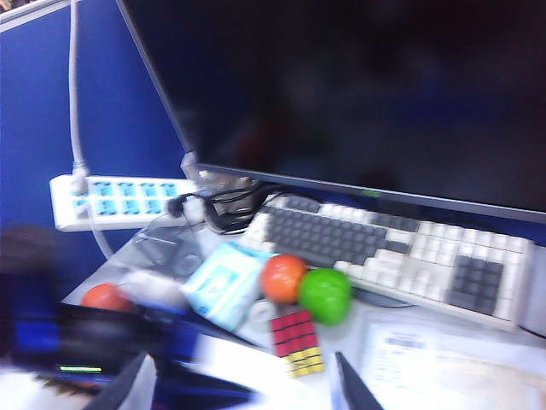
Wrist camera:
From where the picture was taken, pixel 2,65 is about 50.7 cm away.
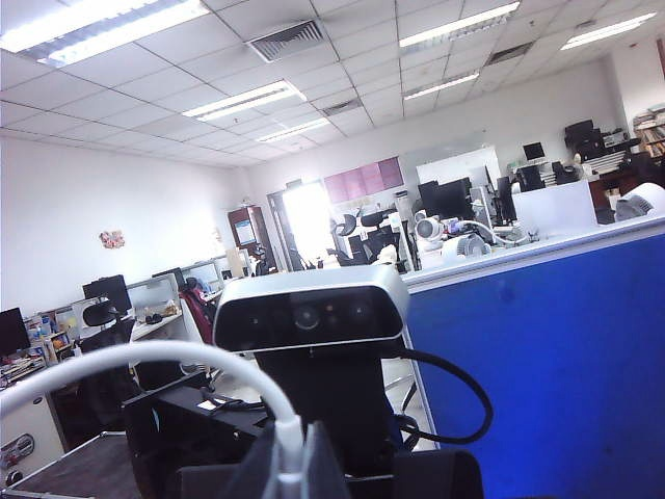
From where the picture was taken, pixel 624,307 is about 48.5 cm away.
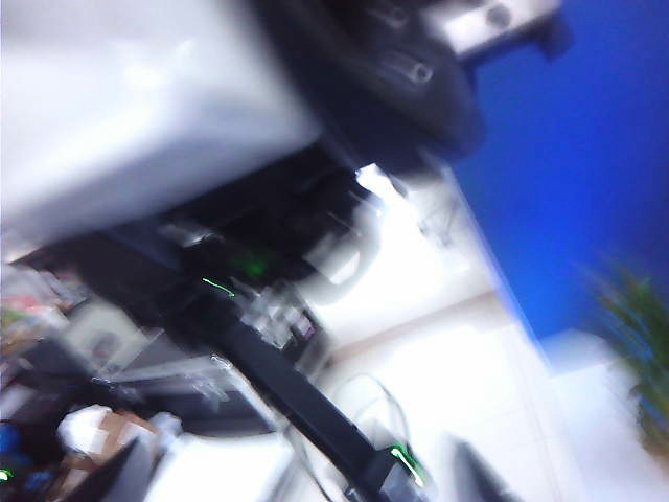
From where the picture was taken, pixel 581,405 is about 55.3 cm away.
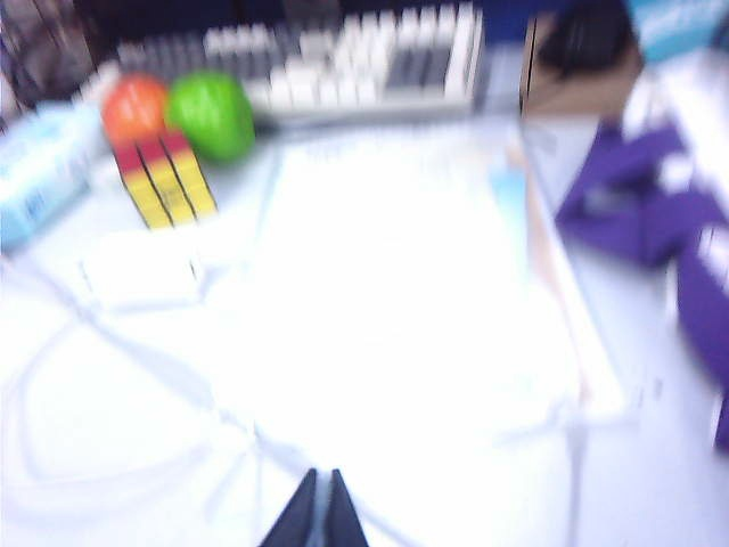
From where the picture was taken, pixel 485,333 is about 29.1 cm away.
